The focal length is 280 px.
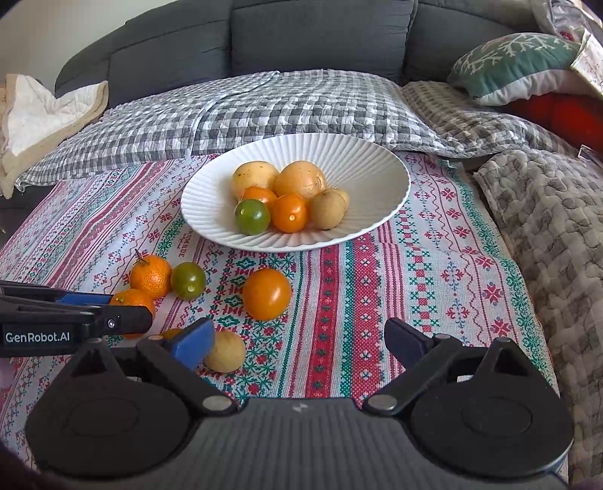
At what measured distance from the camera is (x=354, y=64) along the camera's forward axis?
65.9cm

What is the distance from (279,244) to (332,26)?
788 mm

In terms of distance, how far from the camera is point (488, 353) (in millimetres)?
69

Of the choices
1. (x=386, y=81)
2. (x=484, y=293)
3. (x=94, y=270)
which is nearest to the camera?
(x=484, y=293)

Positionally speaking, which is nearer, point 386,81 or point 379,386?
point 379,386

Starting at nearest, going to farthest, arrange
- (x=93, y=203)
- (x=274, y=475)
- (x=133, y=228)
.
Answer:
(x=274, y=475) < (x=133, y=228) < (x=93, y=203)

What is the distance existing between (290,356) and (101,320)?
0.114 meters

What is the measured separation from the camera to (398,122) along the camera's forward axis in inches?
12.87

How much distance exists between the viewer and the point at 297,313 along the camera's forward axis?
0.189m

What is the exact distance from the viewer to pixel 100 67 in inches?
31.16

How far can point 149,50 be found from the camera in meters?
0.748

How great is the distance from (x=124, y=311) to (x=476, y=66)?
0.586 metres

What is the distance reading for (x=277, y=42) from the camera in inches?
26.42

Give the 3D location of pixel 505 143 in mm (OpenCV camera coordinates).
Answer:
(260, -141, 262)

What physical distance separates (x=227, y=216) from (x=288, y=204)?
64 mm

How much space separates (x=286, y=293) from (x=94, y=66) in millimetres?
1428

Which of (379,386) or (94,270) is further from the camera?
(94,270)

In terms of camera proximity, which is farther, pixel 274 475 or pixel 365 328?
pixel 365 328

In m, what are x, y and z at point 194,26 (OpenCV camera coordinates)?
(-0.380, -0.829, 0.707)

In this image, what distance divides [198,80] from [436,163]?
33.39 inches

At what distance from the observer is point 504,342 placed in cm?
7.2

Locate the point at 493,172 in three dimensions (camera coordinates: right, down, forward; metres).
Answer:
(0.215, -0.092, 0.246)

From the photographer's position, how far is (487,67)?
0.302 m
